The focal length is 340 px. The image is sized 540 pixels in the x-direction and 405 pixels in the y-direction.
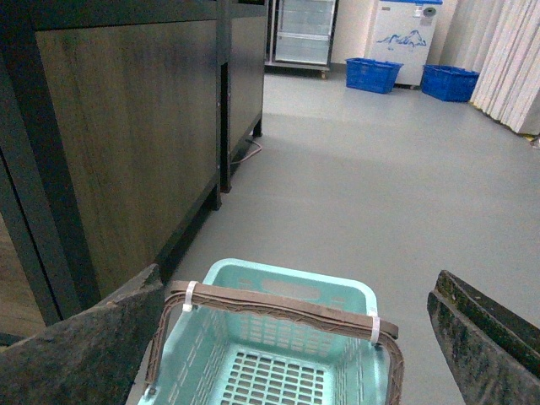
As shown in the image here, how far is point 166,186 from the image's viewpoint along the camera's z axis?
26.75 inches

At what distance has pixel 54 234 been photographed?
0.382m

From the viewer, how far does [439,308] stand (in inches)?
3.70

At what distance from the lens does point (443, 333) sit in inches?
3.63

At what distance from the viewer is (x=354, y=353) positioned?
1.756ft

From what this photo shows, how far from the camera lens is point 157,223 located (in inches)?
25.71

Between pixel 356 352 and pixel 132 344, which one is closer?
pixel 132 344

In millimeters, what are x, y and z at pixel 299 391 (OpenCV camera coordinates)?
(52, 326, 594)

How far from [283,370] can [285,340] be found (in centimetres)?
5.6

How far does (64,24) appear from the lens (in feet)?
1.130

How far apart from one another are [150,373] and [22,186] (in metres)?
0.248

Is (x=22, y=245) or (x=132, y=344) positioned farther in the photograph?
(x=22, y=245)

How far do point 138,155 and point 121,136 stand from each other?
6.3 cm

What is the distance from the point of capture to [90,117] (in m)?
0.409

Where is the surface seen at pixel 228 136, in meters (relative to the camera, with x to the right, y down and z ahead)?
(-0.127, -0.217, 1.031)

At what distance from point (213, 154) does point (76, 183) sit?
57.7cm

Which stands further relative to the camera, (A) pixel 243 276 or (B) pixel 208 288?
(A) pixel 243 276

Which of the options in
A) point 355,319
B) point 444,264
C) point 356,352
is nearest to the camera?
point 355,319

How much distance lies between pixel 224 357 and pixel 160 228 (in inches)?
10.97

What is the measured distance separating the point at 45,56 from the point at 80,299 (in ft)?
0.960

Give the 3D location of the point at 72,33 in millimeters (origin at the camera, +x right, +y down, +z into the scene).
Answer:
(-212, -186, 358)

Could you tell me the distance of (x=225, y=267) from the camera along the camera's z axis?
1.930 ft

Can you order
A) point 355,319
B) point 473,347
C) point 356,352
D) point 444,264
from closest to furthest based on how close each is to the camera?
1. point 473,347
2. point 355,319
3. point 356,352
4. point 444,264
